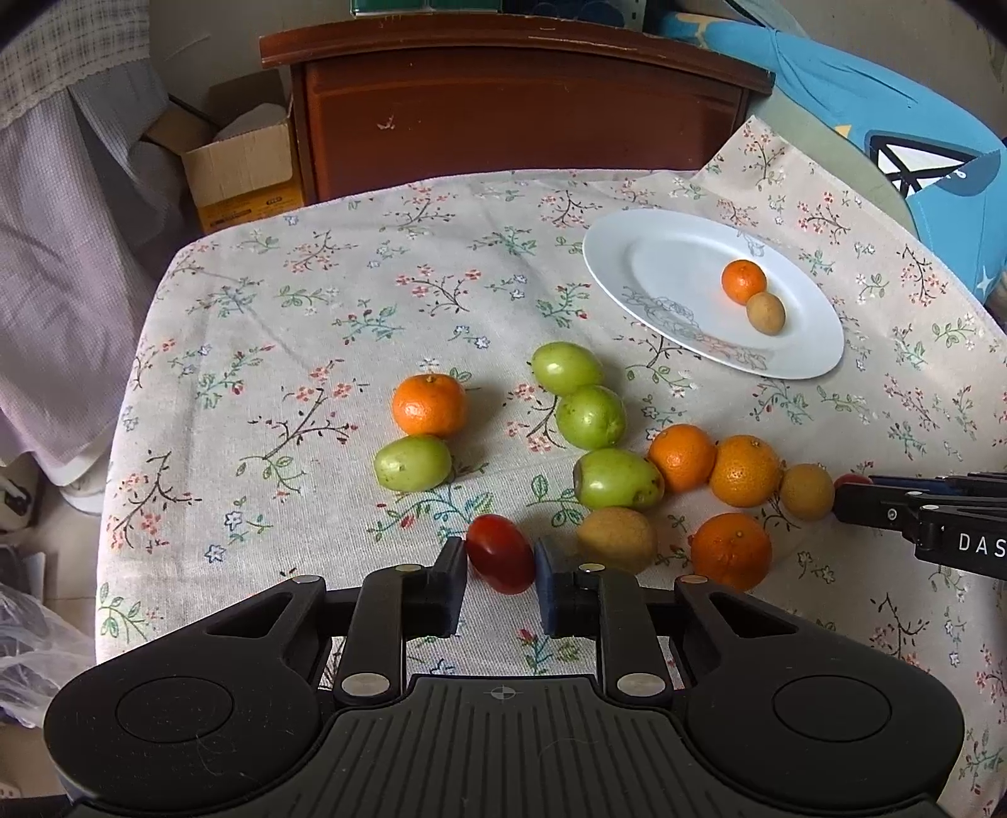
To reach the white plate at (662, 262), the cardboard box at (243, 177) would have to move horizontally in the image, toward the right.
Judged by distance to the camera, the red cherry tomato at (498, 549) versus the white plate at (662, 262) is closer.
In this photo, the way the white plate at (662, 262) must go, left or right, to reach the red cherry tomato at (498, 549) is left.
With the cardboard box at (243, 177) as reference, camera depth of the red cherry tomato at (498, 549): closer.
